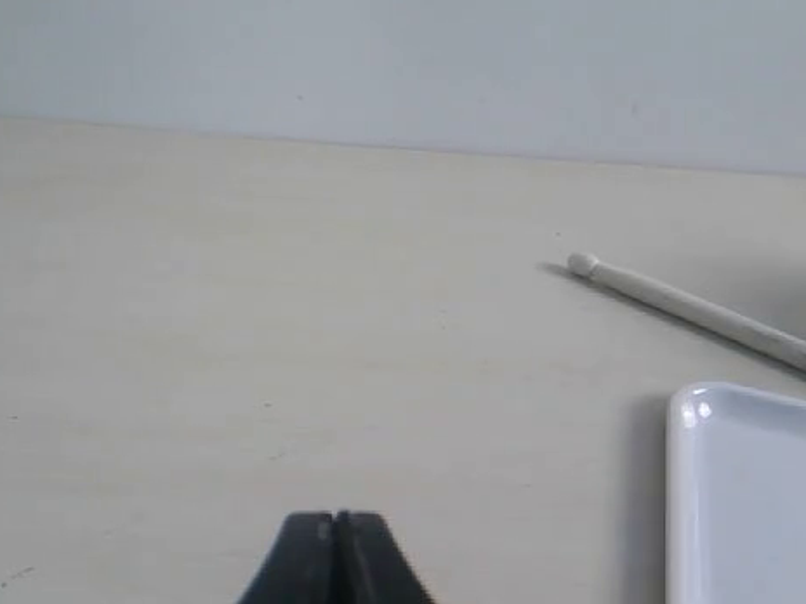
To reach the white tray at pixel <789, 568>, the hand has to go right.
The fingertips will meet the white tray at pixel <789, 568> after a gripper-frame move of 17.7 cm to the right, 12.8 cm down and 18.4 cm forward.
